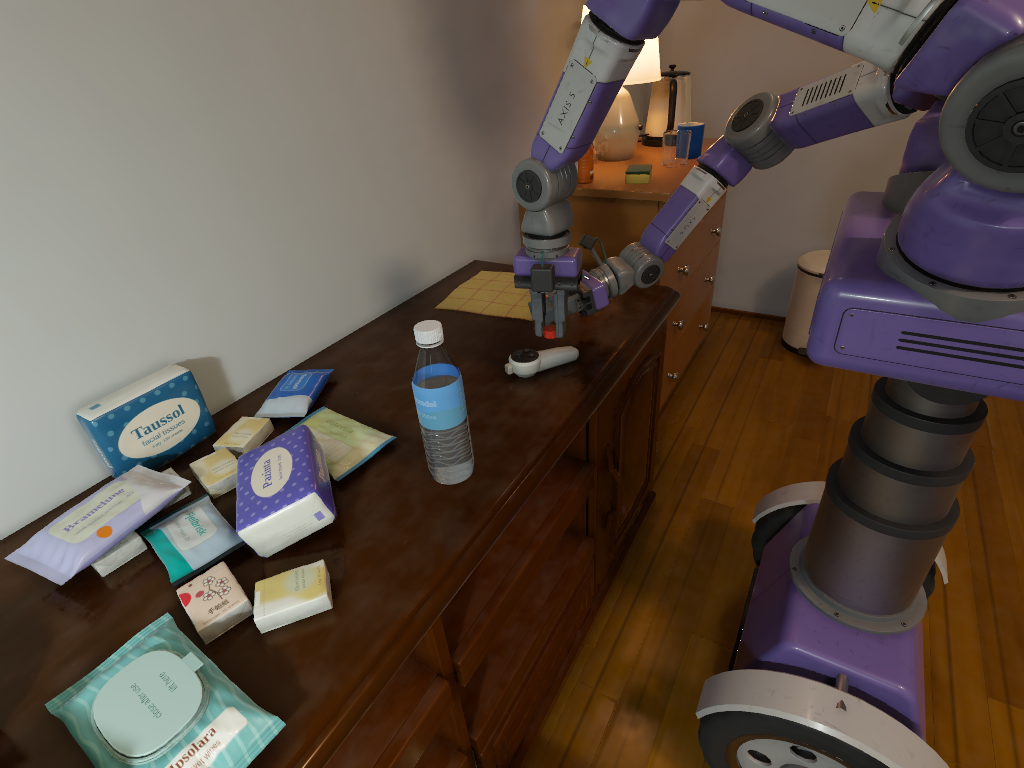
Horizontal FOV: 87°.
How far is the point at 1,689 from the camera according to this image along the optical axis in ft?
1.745

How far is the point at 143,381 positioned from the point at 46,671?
0.385 metres

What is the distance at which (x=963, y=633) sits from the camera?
1.188 metres

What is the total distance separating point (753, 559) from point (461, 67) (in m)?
1.412

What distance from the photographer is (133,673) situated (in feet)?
1.588

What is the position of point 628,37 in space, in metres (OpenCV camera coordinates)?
(0.120, -0.356, 0.556)

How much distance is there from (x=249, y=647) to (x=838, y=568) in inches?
31.94

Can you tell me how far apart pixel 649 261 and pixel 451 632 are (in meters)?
0.724

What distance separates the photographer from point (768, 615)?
933mm

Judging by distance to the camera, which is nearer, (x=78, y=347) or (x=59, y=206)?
(x=59, y=206)

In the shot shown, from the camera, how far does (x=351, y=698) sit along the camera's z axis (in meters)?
0.508

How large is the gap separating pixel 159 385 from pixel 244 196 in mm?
336

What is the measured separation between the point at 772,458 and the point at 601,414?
0.981m

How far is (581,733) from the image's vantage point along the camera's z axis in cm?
107.5

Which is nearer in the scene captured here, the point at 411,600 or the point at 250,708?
the point at 250,708

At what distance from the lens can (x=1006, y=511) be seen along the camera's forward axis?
146.2 centimetres

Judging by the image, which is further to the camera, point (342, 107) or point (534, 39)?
point (534, 39)

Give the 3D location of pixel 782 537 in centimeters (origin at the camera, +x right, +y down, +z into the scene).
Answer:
(54.4, 30.9, 108.7)

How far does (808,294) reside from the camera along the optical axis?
2085 millimetres

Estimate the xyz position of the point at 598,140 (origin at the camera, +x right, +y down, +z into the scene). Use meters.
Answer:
(0.272, -0.767, 1.704)

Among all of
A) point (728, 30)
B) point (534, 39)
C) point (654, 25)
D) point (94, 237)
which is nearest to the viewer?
point (654, 25)

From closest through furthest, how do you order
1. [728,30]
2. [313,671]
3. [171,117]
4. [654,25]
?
[313,671], [654,25], [171,117], [728,30]

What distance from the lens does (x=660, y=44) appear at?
2180 millimetres
